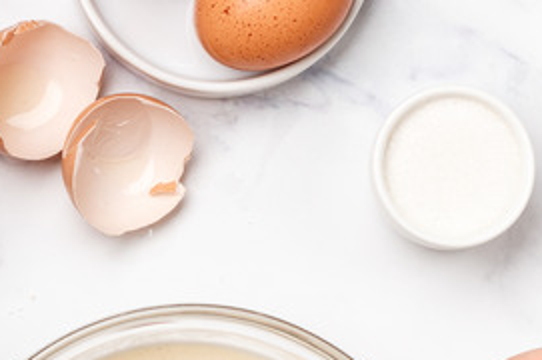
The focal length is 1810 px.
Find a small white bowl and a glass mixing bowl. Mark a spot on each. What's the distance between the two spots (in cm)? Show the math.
Small white bowl: at (453, 169), depth ≈ 62.6 cm
Glass mixing bowl: at (283, 351), depth ≈ 58.9 cm
Offset across the image ≈ 8.8 cm
Depth offset = 62.6 − 58.9 = 3.7 cm
Distance = √(offset across the image² + depth offset²) = √(8.8² + 3.7²) = 9.5 cm
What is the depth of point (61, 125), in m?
0.63
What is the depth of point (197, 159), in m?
0.64
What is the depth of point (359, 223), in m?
0.64
